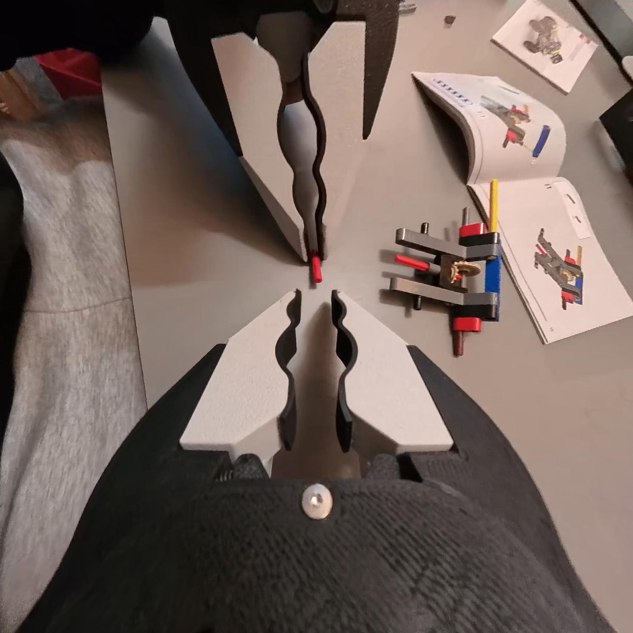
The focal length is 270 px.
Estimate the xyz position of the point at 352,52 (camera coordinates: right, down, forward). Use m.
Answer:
(0.015, -0.112, 0.113)

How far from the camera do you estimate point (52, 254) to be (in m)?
0.20

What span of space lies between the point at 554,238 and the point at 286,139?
227mm

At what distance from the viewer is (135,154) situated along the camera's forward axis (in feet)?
0.54

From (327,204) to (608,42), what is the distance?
21.41 inches

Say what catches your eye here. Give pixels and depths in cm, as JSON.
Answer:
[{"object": "open manual", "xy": [548, 260], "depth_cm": 20.9}]

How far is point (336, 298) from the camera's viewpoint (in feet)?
0.40

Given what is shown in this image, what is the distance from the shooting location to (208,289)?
150 millimetres

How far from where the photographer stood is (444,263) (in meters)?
0.17

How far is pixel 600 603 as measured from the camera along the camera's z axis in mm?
142

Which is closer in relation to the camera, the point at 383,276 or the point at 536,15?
the point at 383,276

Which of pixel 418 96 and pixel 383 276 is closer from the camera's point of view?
pixel 383 276

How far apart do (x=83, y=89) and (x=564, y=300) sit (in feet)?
3.78

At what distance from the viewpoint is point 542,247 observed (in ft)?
0.69

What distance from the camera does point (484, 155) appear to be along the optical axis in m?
0.21

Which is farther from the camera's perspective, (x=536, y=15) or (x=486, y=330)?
(x=536, y=15)

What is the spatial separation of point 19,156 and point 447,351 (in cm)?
35.5

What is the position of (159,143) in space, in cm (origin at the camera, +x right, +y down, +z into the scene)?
(-10.1, -11.2, 17.1)
